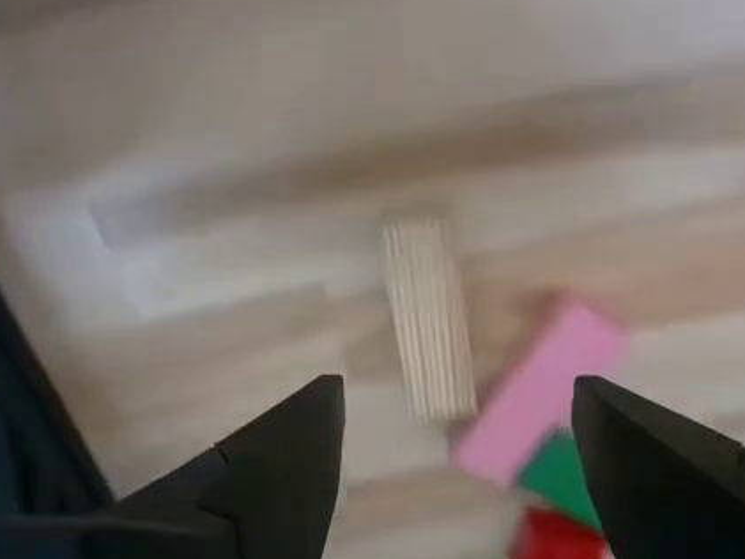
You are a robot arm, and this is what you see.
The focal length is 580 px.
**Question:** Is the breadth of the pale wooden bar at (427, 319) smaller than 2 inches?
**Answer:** Yes.

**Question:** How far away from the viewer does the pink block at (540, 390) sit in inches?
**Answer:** 8.2 inches.

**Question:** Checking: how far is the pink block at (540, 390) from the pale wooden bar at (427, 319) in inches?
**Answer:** 1.9 inches.

